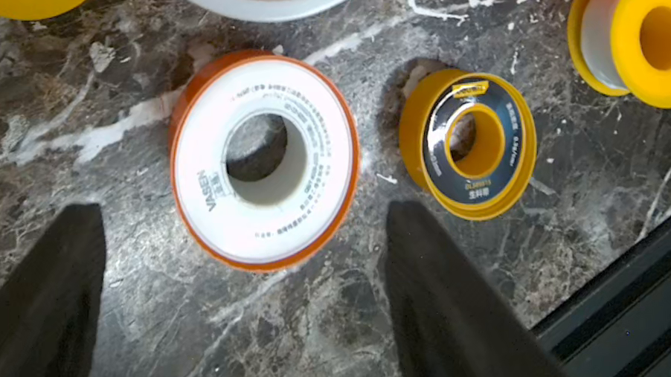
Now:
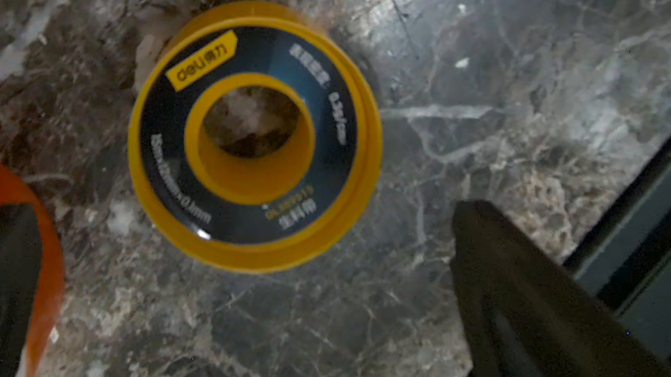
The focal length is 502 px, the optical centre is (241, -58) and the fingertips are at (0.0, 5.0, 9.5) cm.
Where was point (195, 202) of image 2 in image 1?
[437, 161]
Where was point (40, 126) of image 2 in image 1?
[349, 84]
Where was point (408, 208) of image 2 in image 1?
[501, 231]
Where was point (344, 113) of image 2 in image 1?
[517, 149]
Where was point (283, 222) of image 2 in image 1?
[471, 194]
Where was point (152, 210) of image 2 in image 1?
[413, 156]
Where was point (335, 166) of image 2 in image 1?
[503, 176]
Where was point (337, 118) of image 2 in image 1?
[513, 150]
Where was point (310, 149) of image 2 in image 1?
[497, 160]
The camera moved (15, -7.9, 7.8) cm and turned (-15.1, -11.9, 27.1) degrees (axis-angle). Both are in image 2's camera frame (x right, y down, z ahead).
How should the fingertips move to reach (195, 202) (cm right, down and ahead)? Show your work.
In image 1: (437, 161)
Lens distortion: small
Corrected for the turn = (437, 161) rotated by (15.1, 11.9, -27.1) degrees = (608, -105)
Parallax in x = 608 - 195 = 413 px
Pixels from centre = 608 - 241 = 367 px
Depth = (focal length * move right - pixels from centre * move ahead) / parallax = (502 * 15 - 367 * 7.8) / 413 = (7530 - 2862.6) / 413 = 4667.4 / 413 = 11.3 cm
Right of the camera: about -1.0 cm
Down from the camera: about 5.5 cm
Offset = (right, down, depth) - fingertips = (-1.0, 5.5, 11.3) - (0.0, 5.0, 9.5) = (-1.0, 0.5, 1.8) cm
Between the fingers? maybe
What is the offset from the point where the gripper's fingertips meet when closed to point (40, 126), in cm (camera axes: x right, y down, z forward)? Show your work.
In image 1: (349, 84)
Lens distortion: small
Corrected for the turn = (349, 84) rotated by (15.1, 11.9, -27.1) degrees = (483, -135)
Parallax in x = 483 - 40 = 443 px
Pixels from centre = 483 - 241 = 242 px
Depth = (focal length * move right - pixels from centre * move ahead) / parallax = (502 * 15 - 242 * 7.8) / 443 = (7530 - 1887.6) / 443 = 5642.4 / 443 = 12.7 cm
Right of the camera: about -5.1 cm
Down from the camera: about 4.4 cm
Offset = (right, down, depth) - fingertips = (-5.1, 4.4, 12.7) - (0.0, 5.0, 9.5) = (-5.1, -0.6, 3.2) cm
Between the fingers? no
